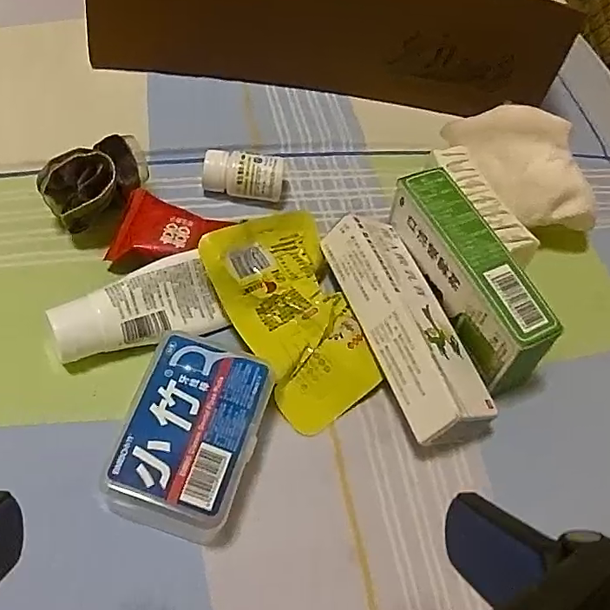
### Would a person facing the camera need to reach to their left to get the dark cloth roll?
No

### If the robot visits the dark cloth roll first and then the yellow pouch, which way does it travel between them, left or right?
Right

### If this photo were flipped top-to-bottom, would the yellow pouch appear to the right or left of the red packet near (159, 224)?
Right

